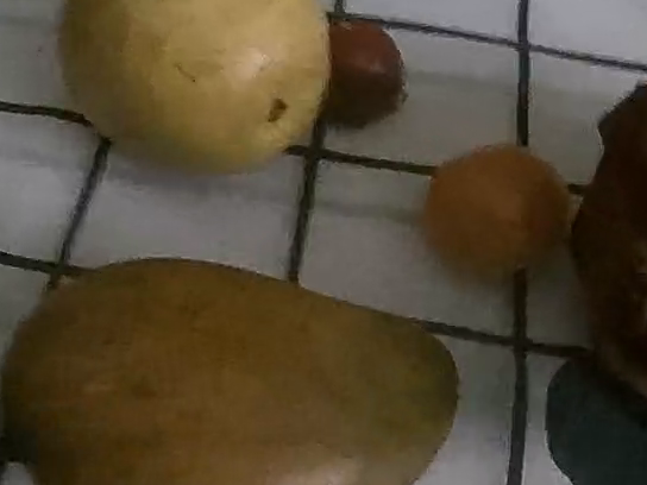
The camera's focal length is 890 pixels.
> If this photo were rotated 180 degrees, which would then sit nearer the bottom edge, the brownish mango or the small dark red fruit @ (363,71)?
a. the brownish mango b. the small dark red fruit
b
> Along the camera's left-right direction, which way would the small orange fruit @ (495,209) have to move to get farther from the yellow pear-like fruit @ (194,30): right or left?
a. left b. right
b
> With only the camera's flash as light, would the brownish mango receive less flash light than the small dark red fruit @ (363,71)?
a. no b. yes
a
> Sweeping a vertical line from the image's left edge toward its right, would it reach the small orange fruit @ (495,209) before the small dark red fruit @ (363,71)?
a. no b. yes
a
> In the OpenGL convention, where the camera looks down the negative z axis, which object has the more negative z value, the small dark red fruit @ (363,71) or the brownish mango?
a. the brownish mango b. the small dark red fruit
b
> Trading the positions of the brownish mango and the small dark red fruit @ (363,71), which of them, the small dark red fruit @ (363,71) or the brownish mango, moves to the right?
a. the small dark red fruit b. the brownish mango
b
